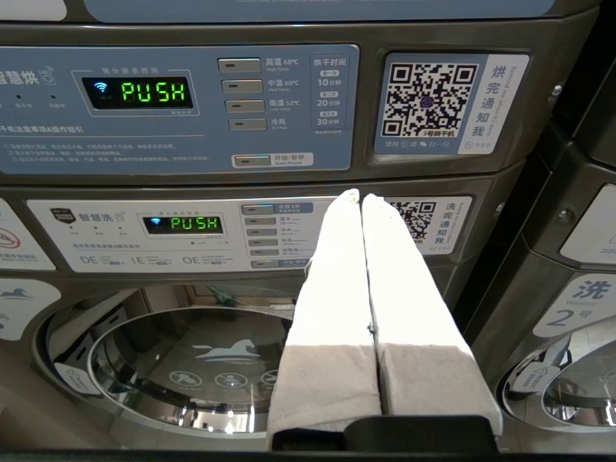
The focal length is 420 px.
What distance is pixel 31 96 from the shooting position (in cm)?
29.4

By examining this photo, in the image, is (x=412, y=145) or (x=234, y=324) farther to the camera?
(x=234, y=324)

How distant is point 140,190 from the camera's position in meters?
0.360

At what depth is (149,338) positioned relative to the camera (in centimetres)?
62.9

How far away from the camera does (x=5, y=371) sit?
2.248 feet

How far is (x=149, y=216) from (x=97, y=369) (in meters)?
0.404

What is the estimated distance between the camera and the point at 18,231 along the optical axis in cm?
40.5

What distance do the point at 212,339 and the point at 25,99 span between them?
1.320 ft

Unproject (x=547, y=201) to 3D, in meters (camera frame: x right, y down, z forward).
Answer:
(0.255, -0.031, 0.442)

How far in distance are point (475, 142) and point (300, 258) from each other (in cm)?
19.8

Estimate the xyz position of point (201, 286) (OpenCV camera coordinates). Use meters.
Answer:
(-0.121, 0.064, 0.490)

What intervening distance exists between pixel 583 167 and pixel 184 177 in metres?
0.360

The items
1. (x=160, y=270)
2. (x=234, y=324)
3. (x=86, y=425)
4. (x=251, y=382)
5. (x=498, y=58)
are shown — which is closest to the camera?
(x=498, y=58)

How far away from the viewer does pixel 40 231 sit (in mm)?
403

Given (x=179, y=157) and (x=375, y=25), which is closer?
(x=375, y=25)

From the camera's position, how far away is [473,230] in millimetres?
427

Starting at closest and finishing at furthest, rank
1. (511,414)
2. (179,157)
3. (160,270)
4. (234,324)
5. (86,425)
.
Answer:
(179,157) → (160,270) → (234,324) → (511,414) → (86,425)

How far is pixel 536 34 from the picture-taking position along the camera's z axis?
274 millimetres

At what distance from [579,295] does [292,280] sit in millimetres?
346

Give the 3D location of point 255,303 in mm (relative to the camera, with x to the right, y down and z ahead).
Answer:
(-63, 88, 517)

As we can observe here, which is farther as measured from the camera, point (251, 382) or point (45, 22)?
point (251, 382)

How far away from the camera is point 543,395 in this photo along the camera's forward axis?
72.1 cm

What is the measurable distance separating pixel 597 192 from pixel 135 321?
1.904 ft
